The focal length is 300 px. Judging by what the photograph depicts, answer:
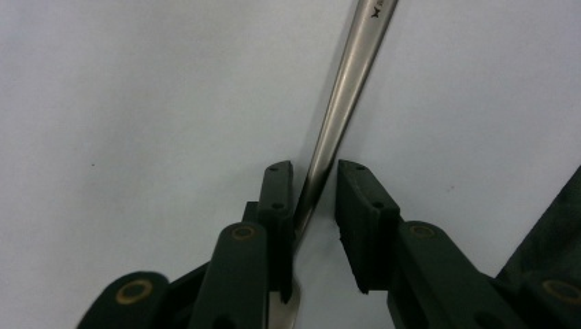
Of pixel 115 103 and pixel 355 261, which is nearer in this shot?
pixel 355 261

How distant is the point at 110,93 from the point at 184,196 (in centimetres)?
4.5

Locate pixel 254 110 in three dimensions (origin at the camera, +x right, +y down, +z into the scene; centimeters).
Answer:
(-1.3, -1.9, 10.6)

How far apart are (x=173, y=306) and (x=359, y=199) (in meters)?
0.05

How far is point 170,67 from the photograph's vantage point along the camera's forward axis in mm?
104

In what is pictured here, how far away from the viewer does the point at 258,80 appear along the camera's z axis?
10.4cm

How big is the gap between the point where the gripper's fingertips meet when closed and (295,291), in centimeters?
4.2

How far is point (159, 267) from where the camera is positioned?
112 millimetres

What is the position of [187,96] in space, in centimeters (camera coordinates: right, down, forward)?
(-3.7, -2.4, 10.5)

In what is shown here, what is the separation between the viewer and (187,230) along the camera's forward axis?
111 millimetres

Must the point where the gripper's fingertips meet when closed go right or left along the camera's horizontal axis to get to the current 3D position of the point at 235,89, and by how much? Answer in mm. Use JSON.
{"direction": "left", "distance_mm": 29}

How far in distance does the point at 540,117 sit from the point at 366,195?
81 millimetres

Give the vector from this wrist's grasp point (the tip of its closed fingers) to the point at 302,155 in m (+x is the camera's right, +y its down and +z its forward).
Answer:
(-0.005, -0.011, -0.006)

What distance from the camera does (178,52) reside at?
0.10 meters

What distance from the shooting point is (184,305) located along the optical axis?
0.06 m

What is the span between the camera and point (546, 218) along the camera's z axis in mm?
112

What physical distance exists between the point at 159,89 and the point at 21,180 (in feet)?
0.20

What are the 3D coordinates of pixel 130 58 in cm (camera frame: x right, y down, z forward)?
(-5.6, -3.7, 10.3)

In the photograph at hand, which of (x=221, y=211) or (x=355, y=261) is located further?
(x=221, y=211)

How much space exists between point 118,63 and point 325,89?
0.07 metres

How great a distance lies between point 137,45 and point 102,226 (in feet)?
0.22

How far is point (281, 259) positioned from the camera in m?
0.07

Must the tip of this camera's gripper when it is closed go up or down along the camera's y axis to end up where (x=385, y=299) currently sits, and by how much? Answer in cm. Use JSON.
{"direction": "down", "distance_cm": 4.5}

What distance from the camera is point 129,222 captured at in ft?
0.36
